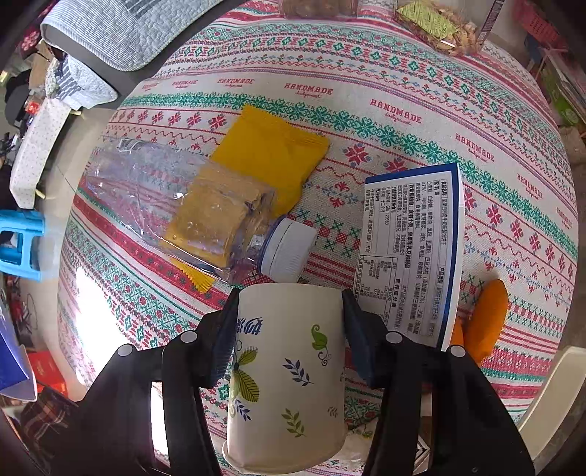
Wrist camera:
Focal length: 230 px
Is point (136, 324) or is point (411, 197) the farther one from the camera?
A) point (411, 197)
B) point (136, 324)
B
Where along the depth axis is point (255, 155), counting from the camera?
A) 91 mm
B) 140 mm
B
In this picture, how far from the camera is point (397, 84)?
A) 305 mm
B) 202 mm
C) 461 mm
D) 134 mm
D
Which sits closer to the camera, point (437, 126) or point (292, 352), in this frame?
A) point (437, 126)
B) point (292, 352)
B
